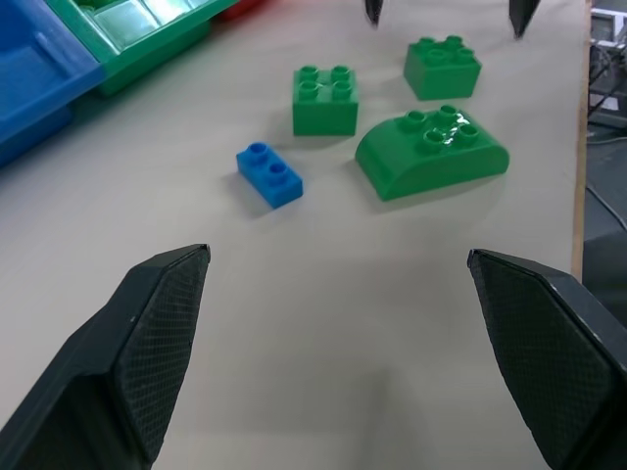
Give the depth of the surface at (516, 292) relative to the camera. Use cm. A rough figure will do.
8 cm
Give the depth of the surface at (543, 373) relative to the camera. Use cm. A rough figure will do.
7 cm
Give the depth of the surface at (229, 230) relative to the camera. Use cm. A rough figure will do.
15 cm
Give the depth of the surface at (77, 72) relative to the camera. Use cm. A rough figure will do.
17 cm
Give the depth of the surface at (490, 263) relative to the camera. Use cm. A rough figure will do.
9 cm
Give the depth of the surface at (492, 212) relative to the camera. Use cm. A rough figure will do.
15 cm
